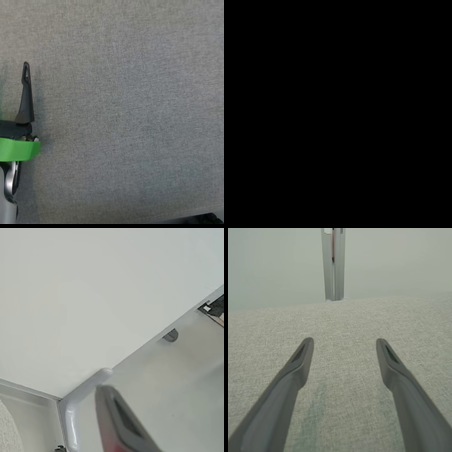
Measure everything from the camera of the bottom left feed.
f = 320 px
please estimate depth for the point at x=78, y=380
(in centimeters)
Approx. 83.2 cm

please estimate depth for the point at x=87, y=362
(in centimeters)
Approx. 79.2 cm

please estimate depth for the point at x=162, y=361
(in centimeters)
Approx. 204.1 cm

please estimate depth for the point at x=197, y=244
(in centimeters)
Approx. 62.7 cm

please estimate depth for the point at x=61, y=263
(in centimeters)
Approx. 56.4 cm

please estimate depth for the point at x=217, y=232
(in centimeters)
Approx. 62.0 cm

